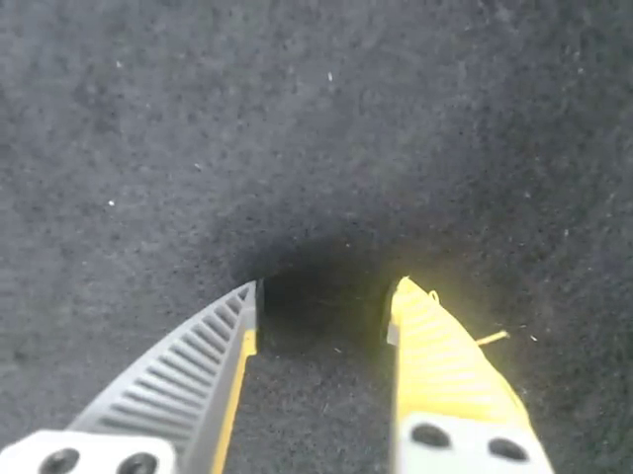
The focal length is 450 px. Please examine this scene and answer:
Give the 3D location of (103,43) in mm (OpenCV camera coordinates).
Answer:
(-43, -40, 97)

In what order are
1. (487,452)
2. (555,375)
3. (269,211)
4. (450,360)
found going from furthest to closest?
1. (555,375)
2. (269,211)
3. (450,360)
4. (487,452)

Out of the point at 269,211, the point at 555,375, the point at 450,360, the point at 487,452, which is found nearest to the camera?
the point at 487,452

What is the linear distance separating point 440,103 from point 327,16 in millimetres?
31

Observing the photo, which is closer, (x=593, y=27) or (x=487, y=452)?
(x=487, y=452)

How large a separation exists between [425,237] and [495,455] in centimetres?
5.7

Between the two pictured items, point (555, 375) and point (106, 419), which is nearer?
point (106, 419)

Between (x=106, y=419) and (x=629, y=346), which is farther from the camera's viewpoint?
(x=629, y=346)

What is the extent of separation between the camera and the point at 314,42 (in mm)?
96

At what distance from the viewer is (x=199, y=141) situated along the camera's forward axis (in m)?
0.106

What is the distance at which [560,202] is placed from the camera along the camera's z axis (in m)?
0.113

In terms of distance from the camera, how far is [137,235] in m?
0.116

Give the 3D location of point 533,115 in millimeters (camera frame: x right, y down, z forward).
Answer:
(52, -26, 103)

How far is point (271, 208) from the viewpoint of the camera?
0.114 meters

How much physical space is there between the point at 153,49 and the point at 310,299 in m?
0.073

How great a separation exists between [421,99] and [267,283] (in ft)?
0.202

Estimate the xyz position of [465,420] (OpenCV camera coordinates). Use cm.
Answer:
(2.7, 3.2, 7.6)

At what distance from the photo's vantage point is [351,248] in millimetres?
119

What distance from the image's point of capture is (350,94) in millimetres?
101

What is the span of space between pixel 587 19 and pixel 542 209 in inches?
1.73

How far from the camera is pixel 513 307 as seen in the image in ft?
0.418

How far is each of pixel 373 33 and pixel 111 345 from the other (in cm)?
10.9

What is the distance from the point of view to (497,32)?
95 millimetres
